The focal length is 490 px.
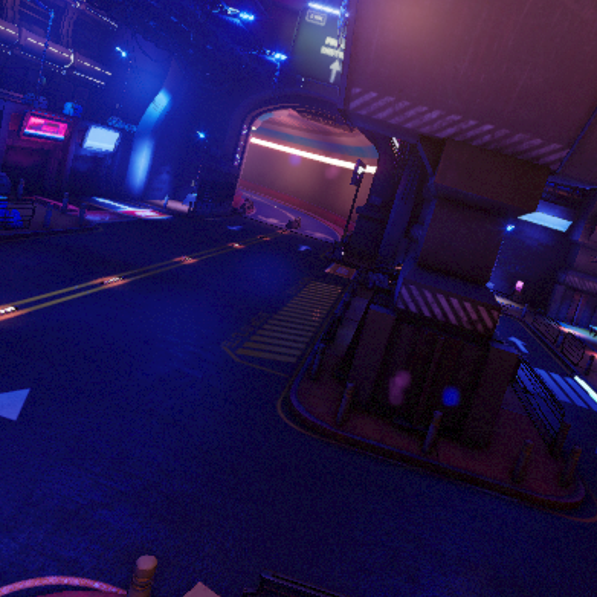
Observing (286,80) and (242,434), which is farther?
(286,80)

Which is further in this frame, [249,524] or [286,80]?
[286,80]

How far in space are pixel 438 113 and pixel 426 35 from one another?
6.41 feet

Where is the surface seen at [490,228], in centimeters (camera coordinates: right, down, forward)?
(516, -189, 1238)

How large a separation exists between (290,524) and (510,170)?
9.40m

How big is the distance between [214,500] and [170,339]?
6.88 m

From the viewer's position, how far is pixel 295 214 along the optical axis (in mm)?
63495

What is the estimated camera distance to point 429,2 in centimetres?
932

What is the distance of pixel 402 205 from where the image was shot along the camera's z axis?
37471mm

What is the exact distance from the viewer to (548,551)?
9.56 meters

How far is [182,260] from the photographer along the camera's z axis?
24.2m

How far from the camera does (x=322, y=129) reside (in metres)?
64.2

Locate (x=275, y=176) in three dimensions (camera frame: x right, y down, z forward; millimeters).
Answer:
(-3361, -20036, 78940)

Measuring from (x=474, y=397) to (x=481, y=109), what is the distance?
7.26 meters

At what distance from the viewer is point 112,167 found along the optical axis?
3669 cm

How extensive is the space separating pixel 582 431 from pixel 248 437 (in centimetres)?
1205

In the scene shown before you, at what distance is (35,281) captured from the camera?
1685 cm

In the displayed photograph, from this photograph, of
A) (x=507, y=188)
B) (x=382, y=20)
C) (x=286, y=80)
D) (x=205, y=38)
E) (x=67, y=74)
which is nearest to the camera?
(x=382, y=20)

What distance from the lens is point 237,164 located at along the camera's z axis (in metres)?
46.5

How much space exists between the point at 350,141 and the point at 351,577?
5596 cm

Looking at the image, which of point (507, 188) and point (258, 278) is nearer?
point (507, 188)

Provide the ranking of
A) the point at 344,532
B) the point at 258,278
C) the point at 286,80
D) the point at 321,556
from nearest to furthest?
the point at 321,556 → the point at 344,532 → the point at 258,278 → the point at 286,80

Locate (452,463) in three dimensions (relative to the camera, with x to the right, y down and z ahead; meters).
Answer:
(3.72, 3.89, 11.59)
